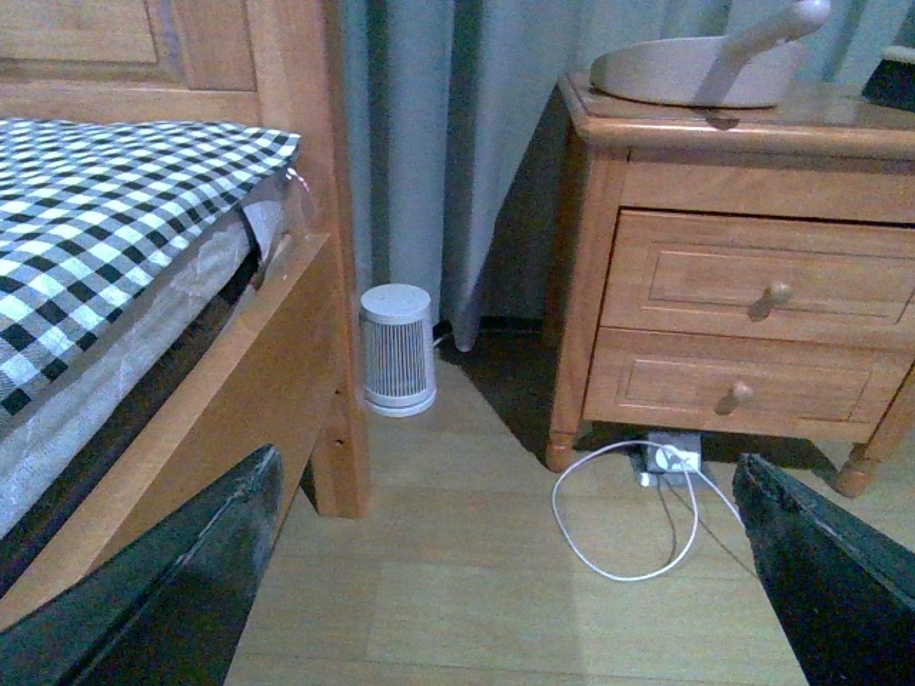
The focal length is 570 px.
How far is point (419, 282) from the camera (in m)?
0.99
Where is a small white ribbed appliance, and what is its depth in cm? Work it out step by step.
Pixel: (396, 348)
Edges: (393, 283), (402, 415)
Size in the image = sqrt((402 - 393)**2 + (415 - 283)**2) = 132 px
True size ~ 22.2 cm
Depth = focal length * true size / size in the image = 570 * 22.2 / 132 = 95.9 cm
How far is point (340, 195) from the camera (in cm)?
51.9
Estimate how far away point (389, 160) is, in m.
0.89
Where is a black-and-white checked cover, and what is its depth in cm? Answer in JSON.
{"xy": [115, 215], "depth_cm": 28.2}
